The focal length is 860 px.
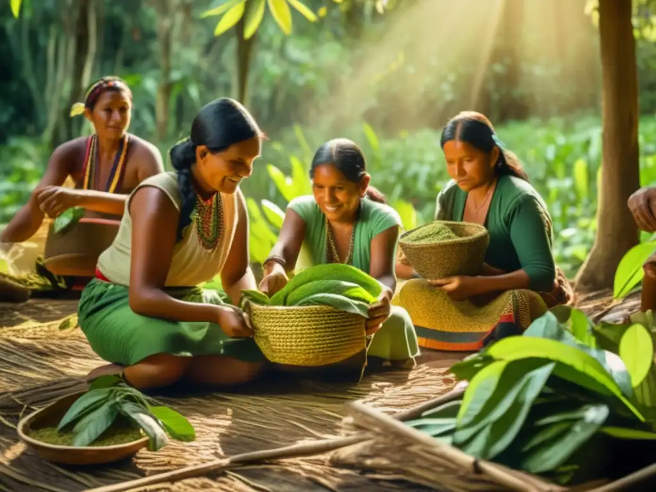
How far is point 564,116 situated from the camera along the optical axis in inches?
419

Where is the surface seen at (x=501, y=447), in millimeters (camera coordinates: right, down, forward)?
(422, 488, 2086)

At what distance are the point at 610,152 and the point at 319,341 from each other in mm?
2568

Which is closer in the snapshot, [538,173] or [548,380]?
[548,380]

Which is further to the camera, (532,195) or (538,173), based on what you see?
(538,173)

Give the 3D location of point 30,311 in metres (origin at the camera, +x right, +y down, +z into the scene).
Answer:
(-1.63, 0.36, 4.71)

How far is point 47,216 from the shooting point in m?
4.77

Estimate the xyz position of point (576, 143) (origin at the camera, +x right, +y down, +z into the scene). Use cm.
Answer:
(235, -97, 814)

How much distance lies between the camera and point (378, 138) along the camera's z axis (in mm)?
10461

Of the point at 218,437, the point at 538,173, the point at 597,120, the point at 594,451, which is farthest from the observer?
the point at 597,120

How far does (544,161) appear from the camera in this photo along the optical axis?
7836mm

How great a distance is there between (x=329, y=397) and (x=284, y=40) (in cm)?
804

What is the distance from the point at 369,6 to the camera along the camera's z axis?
8266 millimetres

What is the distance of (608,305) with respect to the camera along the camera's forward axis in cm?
431

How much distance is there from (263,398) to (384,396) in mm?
451

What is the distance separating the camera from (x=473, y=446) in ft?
7.01

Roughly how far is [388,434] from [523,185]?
1.82 meters

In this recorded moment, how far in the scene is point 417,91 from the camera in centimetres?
1048

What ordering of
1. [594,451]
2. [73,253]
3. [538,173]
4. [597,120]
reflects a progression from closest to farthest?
1. [594,451]
2. [73,253]
3. [538,173]
4. [597,120]

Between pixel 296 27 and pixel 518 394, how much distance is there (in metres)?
9.25

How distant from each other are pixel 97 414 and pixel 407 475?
0.93 meters

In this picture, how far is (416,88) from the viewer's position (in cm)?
1049

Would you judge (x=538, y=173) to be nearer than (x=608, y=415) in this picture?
No
